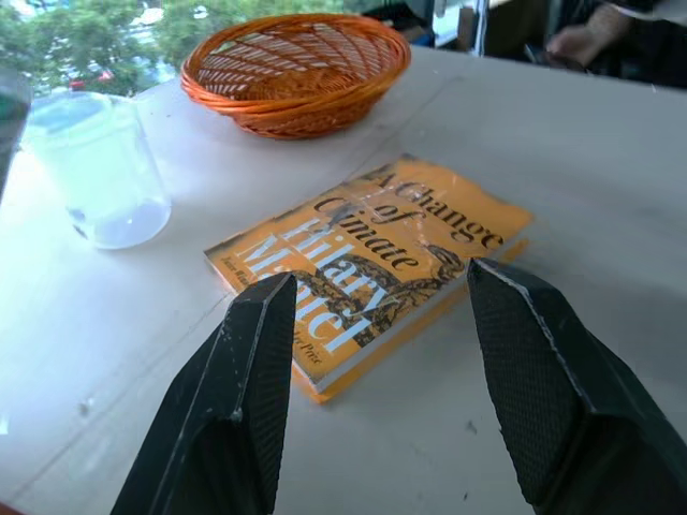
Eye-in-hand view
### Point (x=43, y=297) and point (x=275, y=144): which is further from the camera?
Of point (x=43, y=297) and point (x=275, y=144), the more distant from the viewpoint is point (x=275, y=144).

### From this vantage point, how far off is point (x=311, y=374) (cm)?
In camera coordinates, point (x=311, y=374) has a depth of 24.4 cm.

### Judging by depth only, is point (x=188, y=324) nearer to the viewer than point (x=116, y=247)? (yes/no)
yes

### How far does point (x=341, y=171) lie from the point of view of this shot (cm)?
Point (x=341, y=171) is at a depth of 44.6 cm.

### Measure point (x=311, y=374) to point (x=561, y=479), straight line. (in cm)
Measured point to point, point (x=311, y=374) and point (x=561, y=479) are 19.0 cm apart.

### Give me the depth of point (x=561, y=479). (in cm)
Point (x=561, y=479) sits 6.4 cm from the camera.

